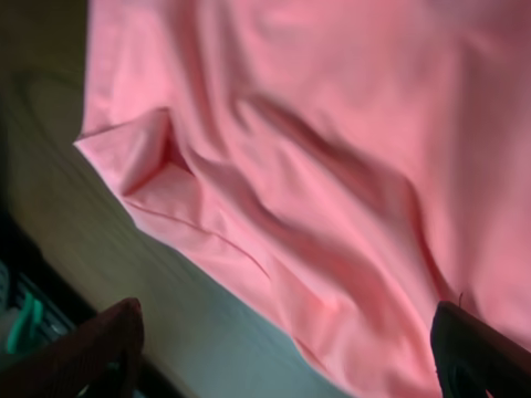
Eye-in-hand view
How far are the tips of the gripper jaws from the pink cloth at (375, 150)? My estimate: 12.2 centimeters.
